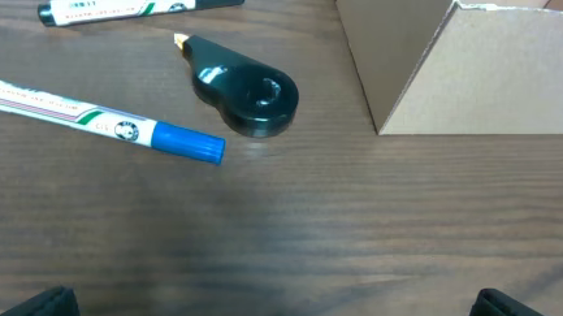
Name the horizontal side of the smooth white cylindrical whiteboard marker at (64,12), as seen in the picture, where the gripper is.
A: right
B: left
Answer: A: right
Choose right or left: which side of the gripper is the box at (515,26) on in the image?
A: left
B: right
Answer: B: right
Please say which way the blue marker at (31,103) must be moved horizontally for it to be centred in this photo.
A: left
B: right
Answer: B: right
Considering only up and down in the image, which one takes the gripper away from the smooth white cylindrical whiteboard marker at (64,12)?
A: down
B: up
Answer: A: down
